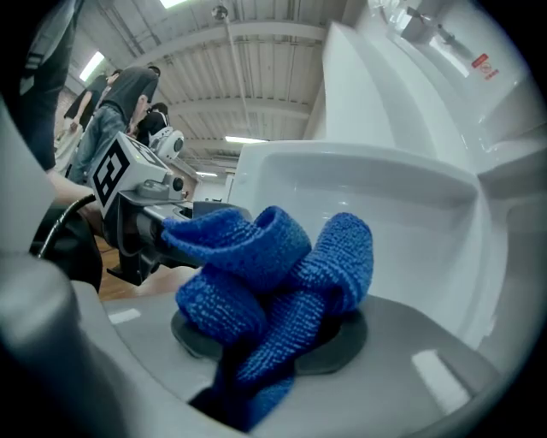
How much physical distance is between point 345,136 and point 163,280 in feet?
3.448

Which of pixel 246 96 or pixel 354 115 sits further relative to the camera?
pixel 246 96

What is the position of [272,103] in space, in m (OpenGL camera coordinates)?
(0.039, 2.327, -2.244)

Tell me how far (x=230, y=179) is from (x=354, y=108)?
1.022 m

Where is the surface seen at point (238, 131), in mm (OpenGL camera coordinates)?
(-924, 2440, -3374)

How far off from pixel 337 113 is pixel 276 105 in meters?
2.361

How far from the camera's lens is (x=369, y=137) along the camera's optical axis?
32.4 cm

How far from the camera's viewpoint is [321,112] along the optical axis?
1780 millimetres

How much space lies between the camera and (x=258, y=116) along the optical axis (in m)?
2.751

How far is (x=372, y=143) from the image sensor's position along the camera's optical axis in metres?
0.312

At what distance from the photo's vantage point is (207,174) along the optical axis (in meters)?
4.896

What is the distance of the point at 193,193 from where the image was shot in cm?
504.5

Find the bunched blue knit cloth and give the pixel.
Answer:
(265, 275)

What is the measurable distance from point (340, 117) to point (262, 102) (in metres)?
2.579

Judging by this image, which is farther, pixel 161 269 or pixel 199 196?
pixel 199 196

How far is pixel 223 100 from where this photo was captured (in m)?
2.296

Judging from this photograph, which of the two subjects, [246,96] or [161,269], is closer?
[161,269]

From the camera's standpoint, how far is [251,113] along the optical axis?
2.652 metres
